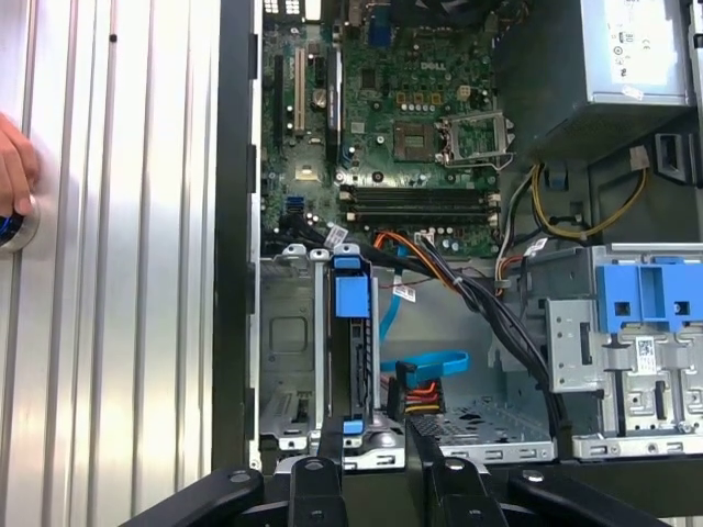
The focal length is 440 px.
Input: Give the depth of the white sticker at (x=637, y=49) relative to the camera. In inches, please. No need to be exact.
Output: ~13 in
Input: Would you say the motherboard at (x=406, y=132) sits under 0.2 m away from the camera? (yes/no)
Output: No
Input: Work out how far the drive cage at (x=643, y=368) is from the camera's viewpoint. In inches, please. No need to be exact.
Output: ~11 in
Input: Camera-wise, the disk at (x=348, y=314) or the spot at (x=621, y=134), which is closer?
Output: The disk at (x=348, y=314)
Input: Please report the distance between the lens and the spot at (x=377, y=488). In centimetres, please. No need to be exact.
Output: ~26 cm
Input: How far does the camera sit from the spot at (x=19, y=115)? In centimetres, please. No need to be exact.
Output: ~44 cm
